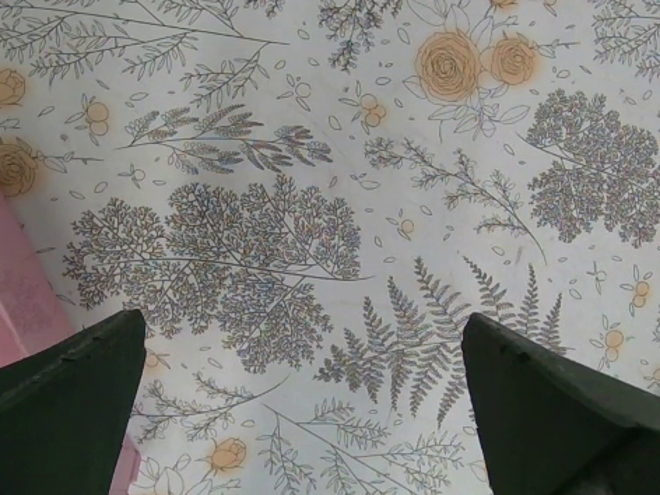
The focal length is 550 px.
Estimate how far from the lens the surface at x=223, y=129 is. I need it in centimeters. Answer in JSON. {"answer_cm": 28.5}
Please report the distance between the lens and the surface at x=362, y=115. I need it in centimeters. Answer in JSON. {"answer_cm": 30.2}
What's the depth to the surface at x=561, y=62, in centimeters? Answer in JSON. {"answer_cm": 32.8}
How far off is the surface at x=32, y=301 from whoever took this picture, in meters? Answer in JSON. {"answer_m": 0.235}
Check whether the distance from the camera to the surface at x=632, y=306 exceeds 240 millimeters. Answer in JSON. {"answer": true}
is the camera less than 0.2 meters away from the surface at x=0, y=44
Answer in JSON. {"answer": false}
